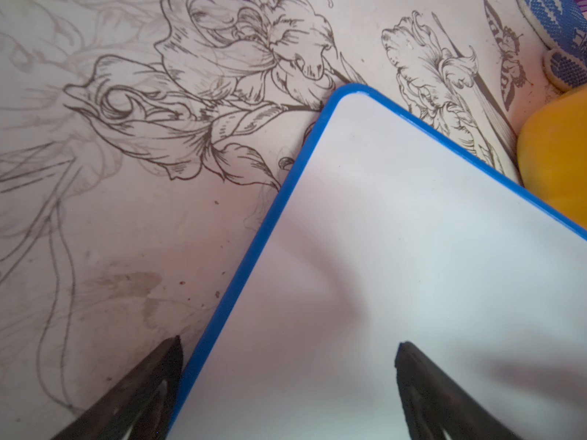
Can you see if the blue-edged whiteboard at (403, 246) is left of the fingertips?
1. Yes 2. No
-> 2. No
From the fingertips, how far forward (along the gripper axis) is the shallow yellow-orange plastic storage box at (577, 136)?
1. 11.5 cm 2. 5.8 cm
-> 1. 11.5 cm
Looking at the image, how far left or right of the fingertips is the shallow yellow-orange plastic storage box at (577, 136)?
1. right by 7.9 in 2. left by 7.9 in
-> 1. right by 7.9 in
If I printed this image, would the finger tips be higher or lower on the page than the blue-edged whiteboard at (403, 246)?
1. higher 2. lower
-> 2. lower
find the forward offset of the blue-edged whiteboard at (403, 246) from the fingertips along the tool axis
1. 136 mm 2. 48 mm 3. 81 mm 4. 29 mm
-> 2. 48 mm
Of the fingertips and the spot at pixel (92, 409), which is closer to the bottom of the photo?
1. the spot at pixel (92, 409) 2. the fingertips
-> 1. the spot at pixel (92, 409)
